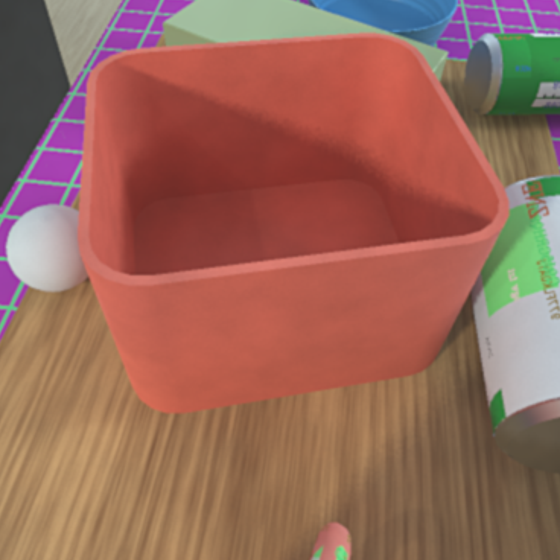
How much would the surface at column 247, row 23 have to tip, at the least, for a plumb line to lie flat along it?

90 deg

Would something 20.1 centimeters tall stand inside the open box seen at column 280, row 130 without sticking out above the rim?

no

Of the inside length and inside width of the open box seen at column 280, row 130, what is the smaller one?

12.5 centimeters

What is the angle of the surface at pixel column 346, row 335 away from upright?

0 deg

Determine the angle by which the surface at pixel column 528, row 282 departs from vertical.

45 deg

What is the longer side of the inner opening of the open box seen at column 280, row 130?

14.3 centimeters

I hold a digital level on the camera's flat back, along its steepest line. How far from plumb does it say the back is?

55 deg

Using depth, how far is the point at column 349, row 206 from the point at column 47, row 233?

16.3 centimeters

